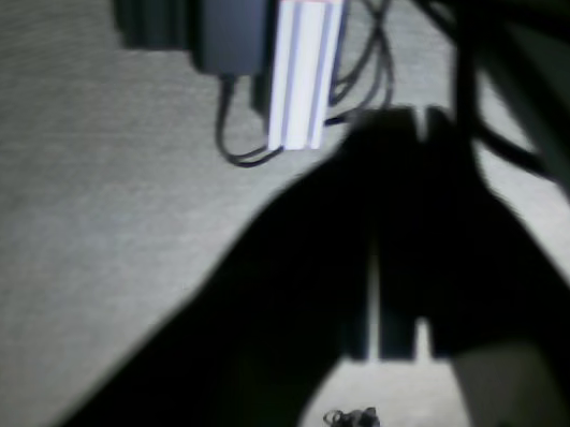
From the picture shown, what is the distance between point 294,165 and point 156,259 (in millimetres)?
252

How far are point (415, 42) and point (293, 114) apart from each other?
0.562 feet

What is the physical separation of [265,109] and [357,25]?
140 mm

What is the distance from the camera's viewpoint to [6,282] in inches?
34.16

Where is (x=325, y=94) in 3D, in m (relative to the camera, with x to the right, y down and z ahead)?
(0.047, -0.129, 0.634)

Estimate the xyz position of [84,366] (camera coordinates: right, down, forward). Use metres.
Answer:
(-0.315, 0.248, 1.035)

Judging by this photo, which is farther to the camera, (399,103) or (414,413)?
(414,413)

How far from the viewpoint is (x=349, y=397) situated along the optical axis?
4.242 ft

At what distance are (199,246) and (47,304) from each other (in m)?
0.231

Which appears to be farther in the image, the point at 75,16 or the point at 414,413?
the point at 414,413

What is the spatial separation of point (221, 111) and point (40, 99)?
0.608 ft

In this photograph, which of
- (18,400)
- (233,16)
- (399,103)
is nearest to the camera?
(233,16)

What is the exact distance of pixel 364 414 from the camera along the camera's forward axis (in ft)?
4.406

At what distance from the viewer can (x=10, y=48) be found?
63.7 centimetres

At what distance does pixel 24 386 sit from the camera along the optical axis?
104.4cm

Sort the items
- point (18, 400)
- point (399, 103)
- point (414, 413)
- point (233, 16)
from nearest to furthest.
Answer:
point (233, 16), point (399, 103), point (18, 400), point (414, 413)

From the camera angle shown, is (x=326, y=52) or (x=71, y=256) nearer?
(x=326, y=52)

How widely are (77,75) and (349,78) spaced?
0.291 meters

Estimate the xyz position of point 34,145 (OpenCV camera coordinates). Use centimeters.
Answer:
(-27.2, -7.7, 71.9)

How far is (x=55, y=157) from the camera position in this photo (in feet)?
2.406

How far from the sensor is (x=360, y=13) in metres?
0.636

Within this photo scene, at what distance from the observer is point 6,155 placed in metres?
0.725

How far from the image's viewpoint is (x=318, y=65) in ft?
1.988
